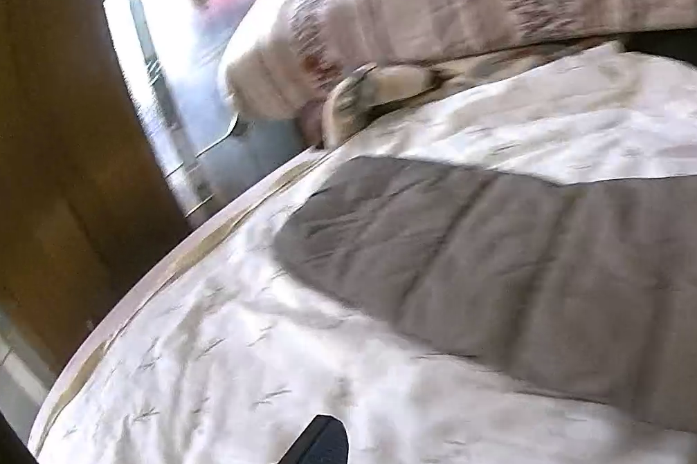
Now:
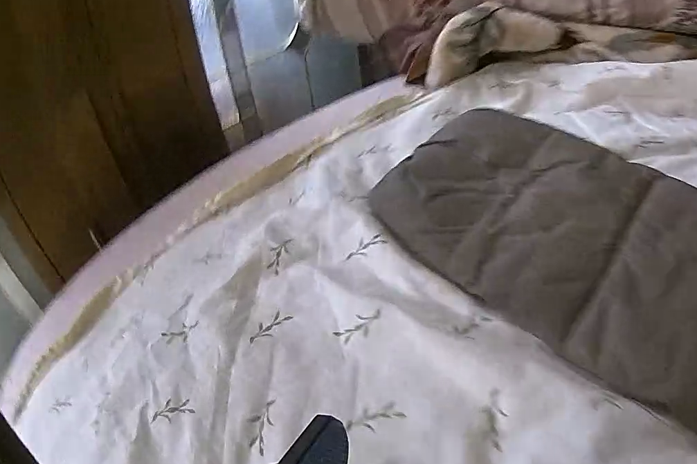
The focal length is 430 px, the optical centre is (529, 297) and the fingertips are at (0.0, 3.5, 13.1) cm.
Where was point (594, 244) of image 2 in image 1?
[426, 241]
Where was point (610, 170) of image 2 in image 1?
[452, 180]
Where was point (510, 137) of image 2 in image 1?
[373, 175]
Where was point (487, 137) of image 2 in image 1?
[356, 179]
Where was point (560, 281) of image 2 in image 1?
[394, 276]
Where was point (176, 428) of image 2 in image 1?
[147, 426]
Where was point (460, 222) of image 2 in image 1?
[328, 248]
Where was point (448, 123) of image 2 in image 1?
[332, 175]
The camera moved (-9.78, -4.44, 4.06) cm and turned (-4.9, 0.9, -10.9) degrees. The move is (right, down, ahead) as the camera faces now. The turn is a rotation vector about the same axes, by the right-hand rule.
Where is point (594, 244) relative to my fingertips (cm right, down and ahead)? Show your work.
In image 1: (426, 241)
Lens distortion: small
With the camera's turn undone = (426, 241) rotated by (4.9, -0.9, 10.9) degrees = (433, 183)
Shift in x = 433 - 594 = -161 px
Pixels from centre = 433 - 529 = -96 px
Depth = (focal length * move right - pixels from centre * move ahead) / shift = (430 * (-9.78) - (-96) * 4.06) / (-161) = (-4205.4 - (-389.76)) / (-161) = -3815.64 / (-161) = 23.7 cm
Right of the camera = (x - centre x) * depth / focal length = (594 - 529) * 23.7 / 430 = 3.6 cm
Down from the camera = (y - centre y) * depth / focal length = (244 - 297) * 23.7 / 430 = -2.9 cm
Offset = (right, down, depth) - fingertips = (3.6, -2.9, 23.7) - (0.0, 3.5, 13.1) = (3.6, -6.4, 10.6) cm
Is that point where the fingertips would close? no
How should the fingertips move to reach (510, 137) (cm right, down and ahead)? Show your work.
In image 1: (373, 175)
Lens distortion: too large to triangulate
Depth by eye ≈ 28.5 cm
Right of the camera ≈ -1.3 cm
Down from the camera ≈ -11.2 cm
Offset = (right, down, depth) - fingertips = (-1.3, -11.2, 28.5) - (0.0, 3.5, 13.1) = (-1.3, -14.7, 15.4) cm
Is that point where the fingertips would close? no
